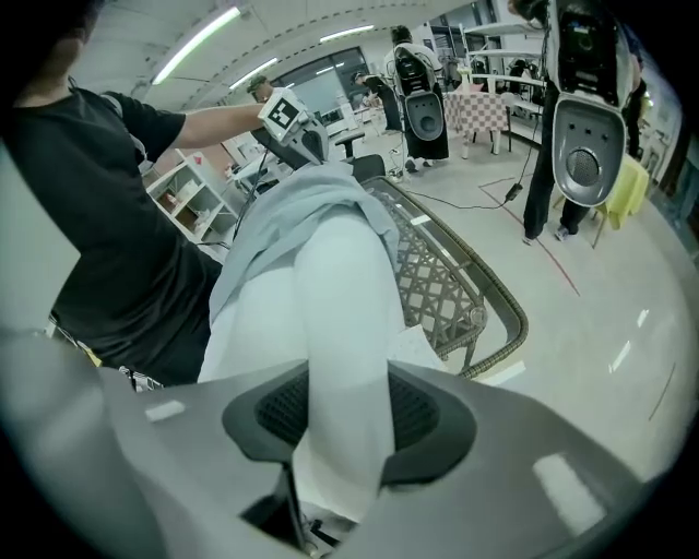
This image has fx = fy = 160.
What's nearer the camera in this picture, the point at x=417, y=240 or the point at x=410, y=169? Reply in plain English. Going with the point at x=417, y=240.
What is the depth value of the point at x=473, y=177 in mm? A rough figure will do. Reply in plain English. 1289mm, roughly.
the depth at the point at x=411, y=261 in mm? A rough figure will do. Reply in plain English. Looks like 333mm.
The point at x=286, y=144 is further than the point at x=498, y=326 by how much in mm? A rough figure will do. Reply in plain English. Roughly 107mm.
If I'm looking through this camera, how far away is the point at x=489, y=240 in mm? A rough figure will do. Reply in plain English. Around 940mm.
